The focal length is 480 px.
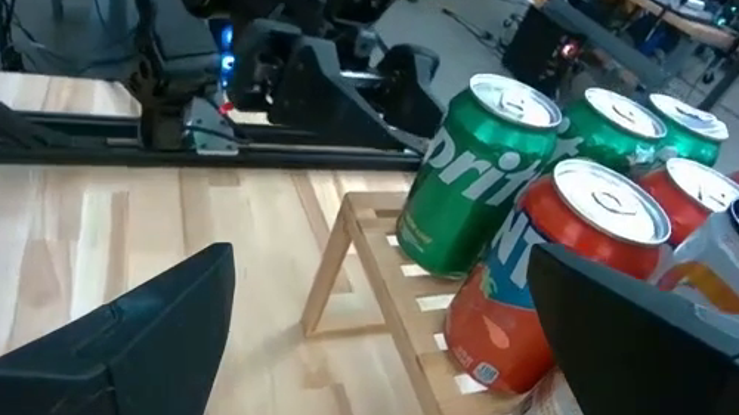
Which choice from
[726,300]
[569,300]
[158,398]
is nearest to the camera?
[158,398]

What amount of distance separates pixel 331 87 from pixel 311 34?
61 millimetres

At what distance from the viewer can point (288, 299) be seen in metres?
0.479

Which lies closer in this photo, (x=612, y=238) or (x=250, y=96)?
(x=612, y=238)

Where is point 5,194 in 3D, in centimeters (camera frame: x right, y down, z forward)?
(-36.3, -1.3, 45.9)

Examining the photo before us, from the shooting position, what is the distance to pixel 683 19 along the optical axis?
2.664m

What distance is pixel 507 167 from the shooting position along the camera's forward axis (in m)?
0.259

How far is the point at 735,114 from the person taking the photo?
13.764 ft

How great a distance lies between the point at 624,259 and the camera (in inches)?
7.94

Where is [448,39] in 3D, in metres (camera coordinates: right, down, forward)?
(0.601, -1.289, 3.648)

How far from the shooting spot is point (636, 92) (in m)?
3.128

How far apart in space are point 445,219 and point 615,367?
20.9cm

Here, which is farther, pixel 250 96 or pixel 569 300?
pixel 250 96

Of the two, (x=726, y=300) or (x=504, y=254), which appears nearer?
(x=726, y=300)

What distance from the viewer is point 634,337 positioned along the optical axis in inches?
3.02

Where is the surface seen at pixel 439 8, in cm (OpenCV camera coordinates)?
(62.2, -177.6, 422.9)

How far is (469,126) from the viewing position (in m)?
0.260

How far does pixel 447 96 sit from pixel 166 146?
2524 mm

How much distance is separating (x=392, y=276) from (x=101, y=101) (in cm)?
50.5

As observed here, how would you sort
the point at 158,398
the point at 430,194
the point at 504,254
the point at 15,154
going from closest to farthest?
the point at 158,398 < the point at 504,254 < the point at 430,194 < the point at 15,154

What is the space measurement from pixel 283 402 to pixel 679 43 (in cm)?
324.4

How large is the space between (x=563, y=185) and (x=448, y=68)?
3.161m

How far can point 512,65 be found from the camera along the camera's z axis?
3527mm
